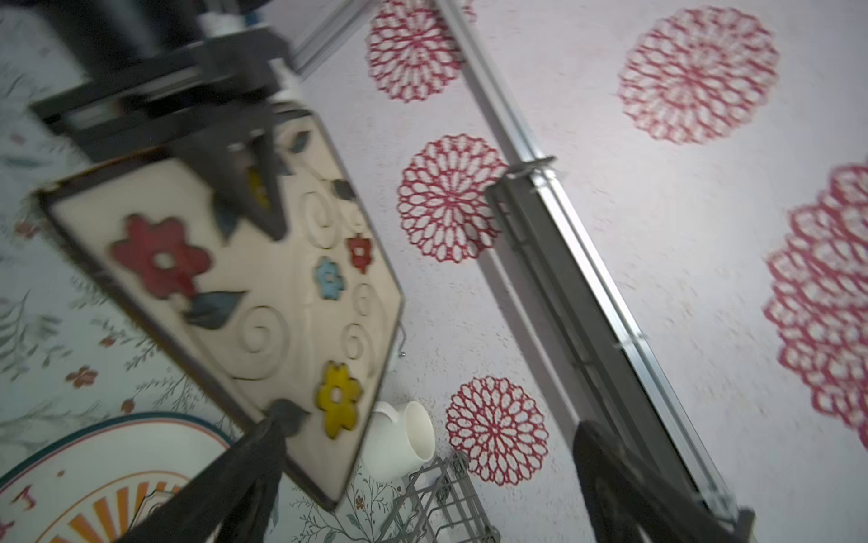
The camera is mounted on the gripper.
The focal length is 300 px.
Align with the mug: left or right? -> Left.
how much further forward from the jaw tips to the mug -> 22.1 centimeters.
